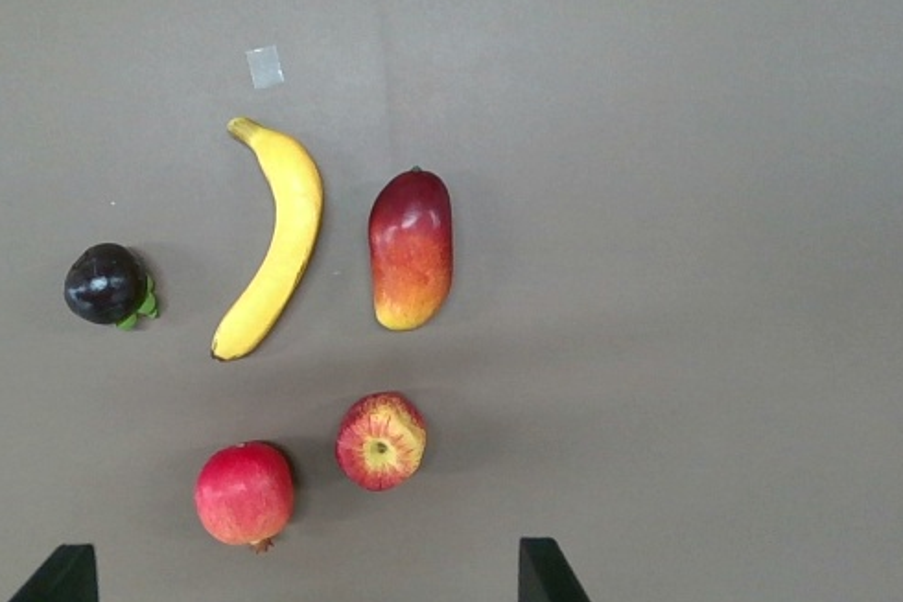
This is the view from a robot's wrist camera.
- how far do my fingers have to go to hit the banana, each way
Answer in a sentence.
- Shift 0.042 m left, 0.119 m up and 0.382 m forward.
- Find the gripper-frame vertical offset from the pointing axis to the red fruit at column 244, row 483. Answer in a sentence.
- The up/down offset of the red fruit at column 244, row 483 from the tool axis, in the gripper frame, is 0.119 m down.
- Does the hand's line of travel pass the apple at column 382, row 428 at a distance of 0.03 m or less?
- No.
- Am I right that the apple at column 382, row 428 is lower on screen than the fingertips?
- No.
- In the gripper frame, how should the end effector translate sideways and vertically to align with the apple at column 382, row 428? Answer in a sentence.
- In the gripper frame, pointing the fingers straight at the apple at column 382, row 428 calls for a shift of 0.028 m right and 0.075 m down.
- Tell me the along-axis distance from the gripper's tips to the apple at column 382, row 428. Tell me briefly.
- Looks like 0.367 m.
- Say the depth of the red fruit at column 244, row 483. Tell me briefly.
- Close to 0.541 m.
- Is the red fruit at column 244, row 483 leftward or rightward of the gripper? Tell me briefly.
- Should be left.
